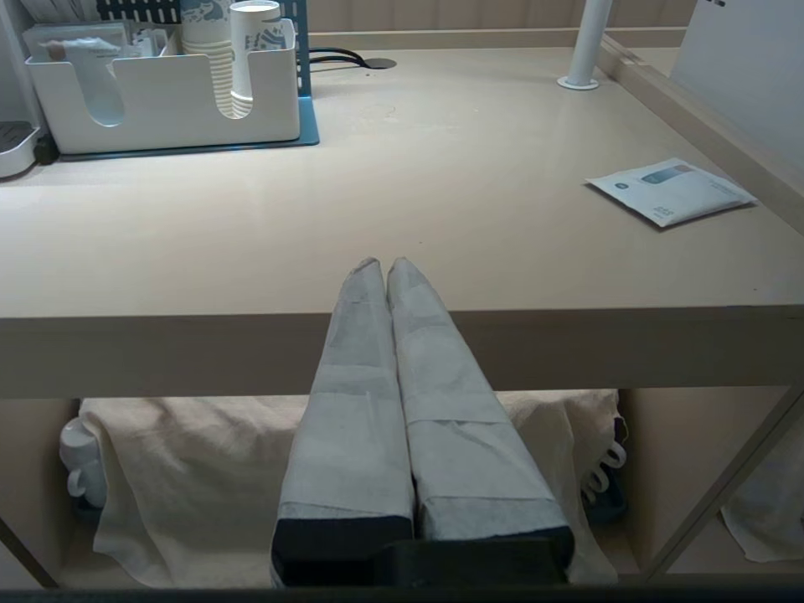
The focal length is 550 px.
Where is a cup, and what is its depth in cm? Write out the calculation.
Pixel: (257, 34)
Endpoints: (233, 49), (286, 47)
Apparent span = √((286 - 233)² + (49 - 47)²) = 53 px
True span ≈ 5.5 cm
Distance = focal length × true span / apparent span = 550 × 5.5 / 53 = 57.1 cm
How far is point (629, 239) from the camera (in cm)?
47.7
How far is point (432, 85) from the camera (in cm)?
78.0
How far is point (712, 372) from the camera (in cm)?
45.9
